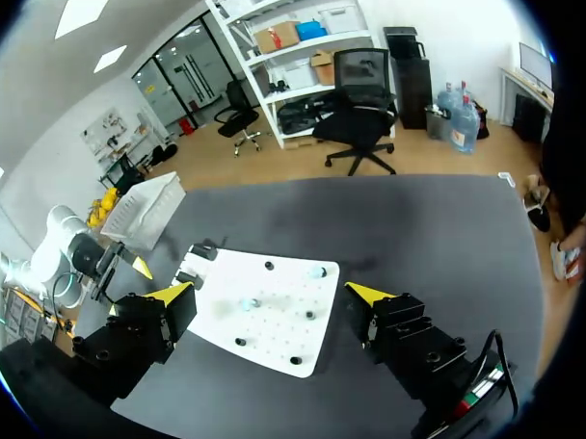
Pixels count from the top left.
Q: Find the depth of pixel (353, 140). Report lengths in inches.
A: ~44.0 in
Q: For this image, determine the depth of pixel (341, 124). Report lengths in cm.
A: ~124.9 cm
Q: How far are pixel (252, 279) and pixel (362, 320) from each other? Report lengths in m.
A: ~0.240 m
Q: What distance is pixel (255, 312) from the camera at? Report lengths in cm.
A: ~25.8 cm
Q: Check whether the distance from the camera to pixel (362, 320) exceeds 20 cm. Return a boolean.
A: false
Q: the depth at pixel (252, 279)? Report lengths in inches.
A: ~11.6 in
